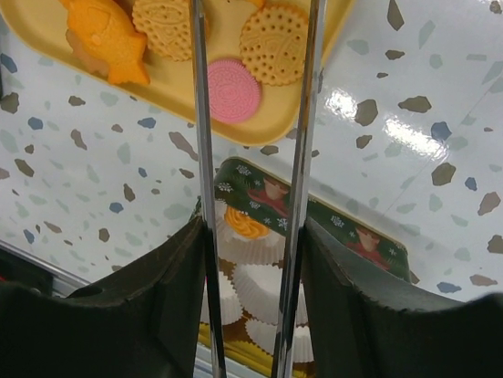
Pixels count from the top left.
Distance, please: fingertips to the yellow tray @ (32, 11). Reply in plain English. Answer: The separation between the fingertips and the yellow tray @ (32, 11) measures 23.2 centimeters.
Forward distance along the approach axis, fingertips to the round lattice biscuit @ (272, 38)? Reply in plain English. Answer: Measured along the approach axis, the fingertips are short of the round lattice biscuit @ (272, 38) by 11.9 centimeters.
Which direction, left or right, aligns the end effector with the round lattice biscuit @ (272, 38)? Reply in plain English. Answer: Measured against the claw, the round lattice biscuit @ (272, 38) lies right.
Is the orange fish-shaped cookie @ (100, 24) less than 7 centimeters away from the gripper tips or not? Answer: No.
